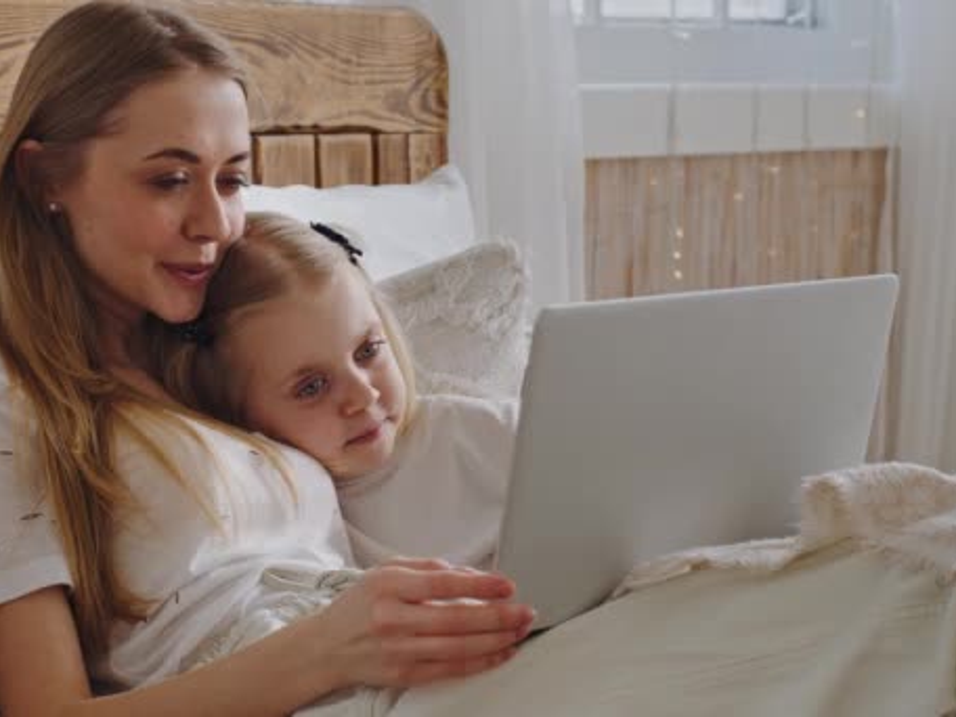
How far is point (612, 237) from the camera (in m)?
2.56
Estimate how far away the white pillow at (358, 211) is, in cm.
187.5
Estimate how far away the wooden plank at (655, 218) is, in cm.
261.9
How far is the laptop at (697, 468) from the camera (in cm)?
98.7
